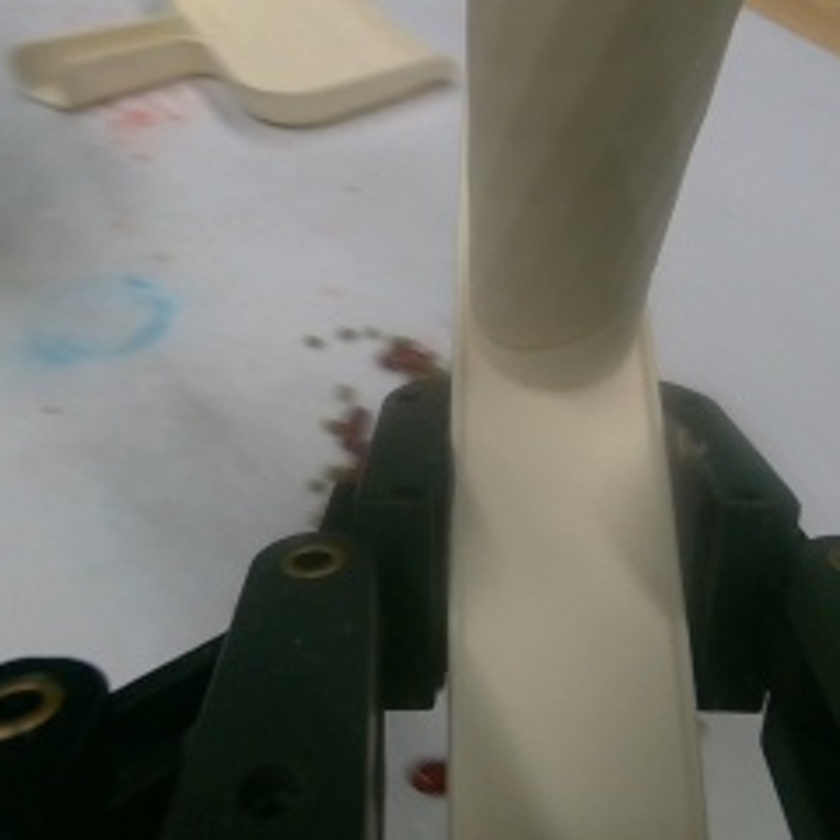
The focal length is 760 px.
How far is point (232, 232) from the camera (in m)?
0.31
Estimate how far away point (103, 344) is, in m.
0.27
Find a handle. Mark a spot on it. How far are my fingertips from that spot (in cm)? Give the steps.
Where the fingertips would meet: pixel (541, 478), depth: about 11.2 cm
Handle: pixel (82, 68), depth: about 34.7 cm
Forward = object depth - fingertip depth = 34.7 - 11.2 = 23.5 cm
Right of the fingertips: about -19.2 cm
Down from the fingertips: about -17.1 cm
Distance = sqrt(forward^2 + right^2 + down^2) = sqrt(23.5^2 + (-19.2)^2 + (-17.1)^2) = 34.8 cm
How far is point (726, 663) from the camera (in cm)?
8.3
